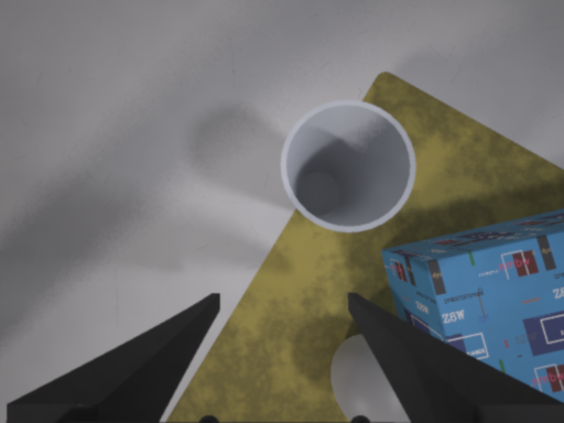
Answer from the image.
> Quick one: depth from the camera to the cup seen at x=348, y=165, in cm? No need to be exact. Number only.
18
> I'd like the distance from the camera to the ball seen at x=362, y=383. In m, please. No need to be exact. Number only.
0.15
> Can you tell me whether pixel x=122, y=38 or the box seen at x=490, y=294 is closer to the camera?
box seen at x=490, y=294
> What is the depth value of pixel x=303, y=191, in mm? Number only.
219
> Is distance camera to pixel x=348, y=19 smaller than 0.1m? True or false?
false
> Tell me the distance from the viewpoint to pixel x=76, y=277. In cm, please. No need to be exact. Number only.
22
